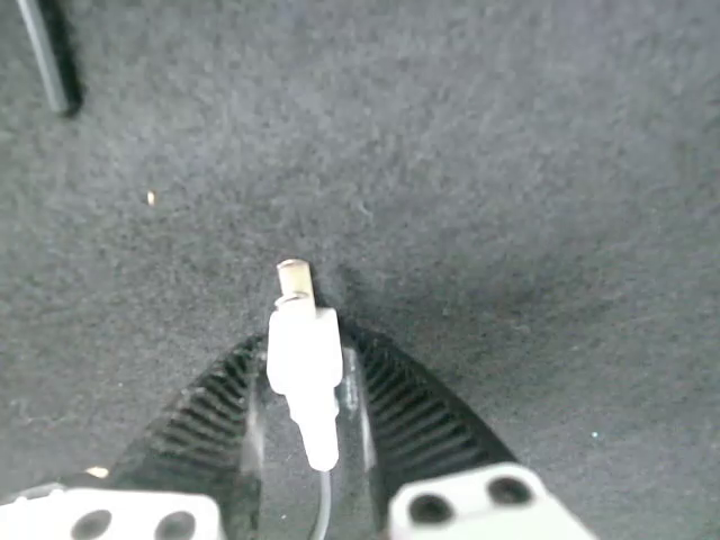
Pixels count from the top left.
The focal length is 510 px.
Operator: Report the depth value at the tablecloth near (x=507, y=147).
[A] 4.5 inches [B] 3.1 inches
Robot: A
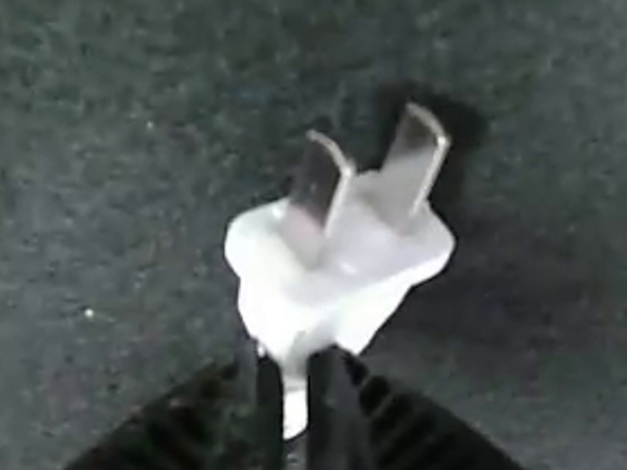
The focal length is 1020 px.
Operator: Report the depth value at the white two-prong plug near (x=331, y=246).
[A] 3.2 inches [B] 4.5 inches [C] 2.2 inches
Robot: B
